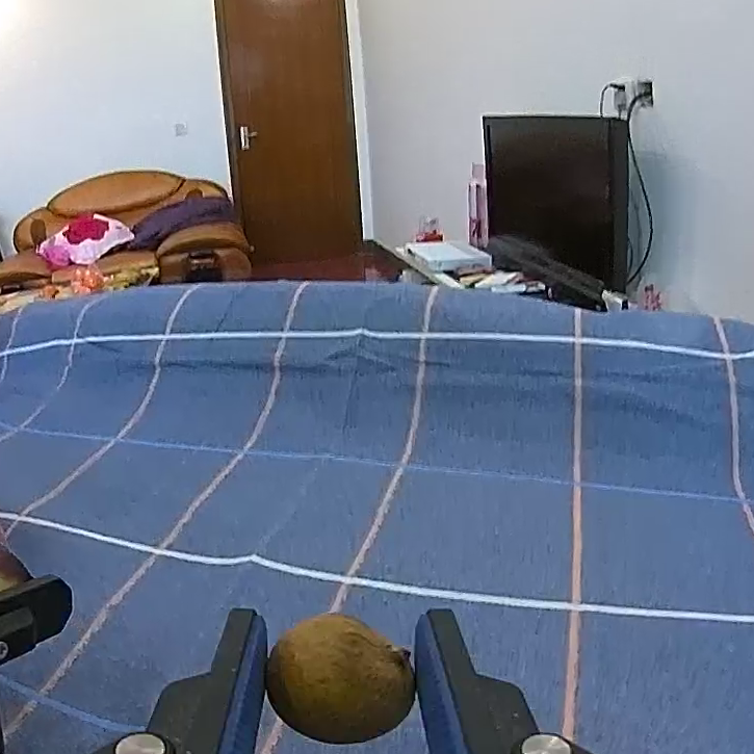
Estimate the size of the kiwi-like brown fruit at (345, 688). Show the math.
True size ~ 2.7 cm
Opposite edges: (277, 641), (398, 724)
Size in pixels = sqrt((398 - 277)**2 + (724 - 641)**2) = 147 px
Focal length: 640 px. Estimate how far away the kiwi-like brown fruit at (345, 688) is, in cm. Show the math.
Distance = focal length * true size / size in pixels = 640 * 2.7 / 147 = 11.8 cm
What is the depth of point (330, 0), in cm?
353.5
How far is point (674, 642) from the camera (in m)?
0.201
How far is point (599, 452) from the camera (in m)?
0.314
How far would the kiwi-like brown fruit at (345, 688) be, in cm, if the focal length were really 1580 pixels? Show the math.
Distance = focal length * true size / size in pixels = 1580 * 2.7 / 147 = 29.0 cm
